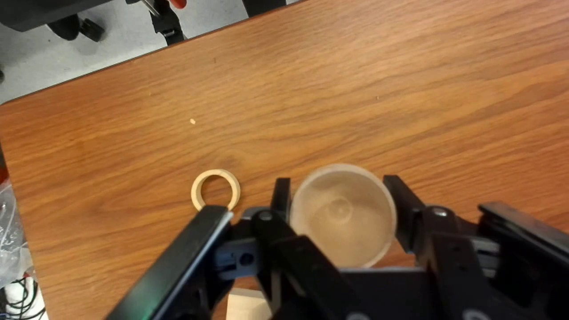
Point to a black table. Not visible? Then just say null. null
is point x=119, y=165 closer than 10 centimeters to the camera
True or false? false
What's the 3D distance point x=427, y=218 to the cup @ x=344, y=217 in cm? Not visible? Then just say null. 5.4 centimeters
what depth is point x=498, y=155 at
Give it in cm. 27.2 centimeters
